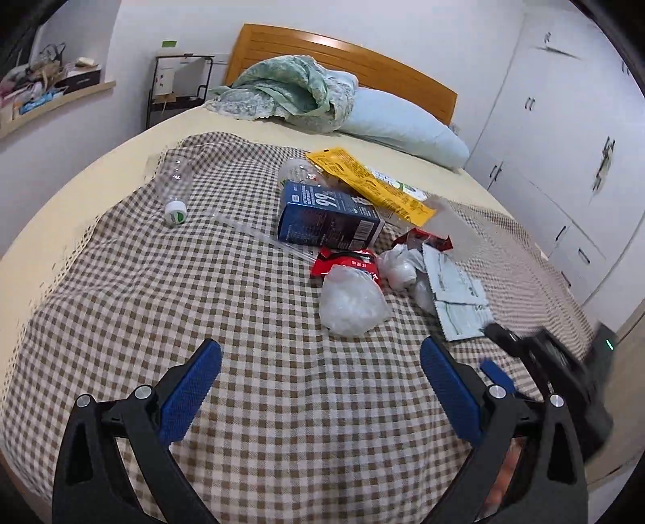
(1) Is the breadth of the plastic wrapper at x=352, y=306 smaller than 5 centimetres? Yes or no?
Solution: no
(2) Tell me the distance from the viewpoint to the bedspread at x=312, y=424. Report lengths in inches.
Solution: 6.5 inches, roughly.
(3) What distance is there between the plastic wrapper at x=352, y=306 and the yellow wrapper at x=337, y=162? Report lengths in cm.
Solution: It's about 25.6 centimetres.
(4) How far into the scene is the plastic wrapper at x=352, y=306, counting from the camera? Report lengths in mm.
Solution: Approximately 228 millimetres.
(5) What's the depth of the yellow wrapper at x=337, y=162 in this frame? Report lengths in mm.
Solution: I'd estimate 377 millimetres.
